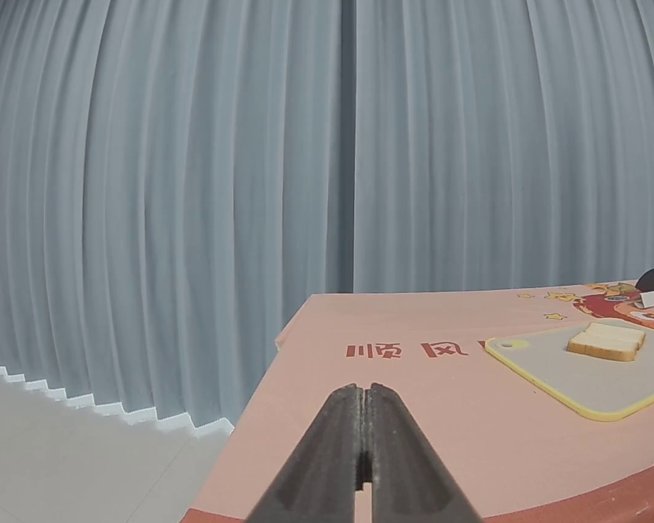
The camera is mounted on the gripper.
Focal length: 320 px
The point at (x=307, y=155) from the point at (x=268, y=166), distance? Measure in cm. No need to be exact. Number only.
15
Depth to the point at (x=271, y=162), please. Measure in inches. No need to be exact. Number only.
45
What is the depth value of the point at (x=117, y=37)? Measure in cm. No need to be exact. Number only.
114
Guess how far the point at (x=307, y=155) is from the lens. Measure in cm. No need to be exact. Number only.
114
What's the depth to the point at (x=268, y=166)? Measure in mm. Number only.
1162
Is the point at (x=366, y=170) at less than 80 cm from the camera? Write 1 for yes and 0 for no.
0
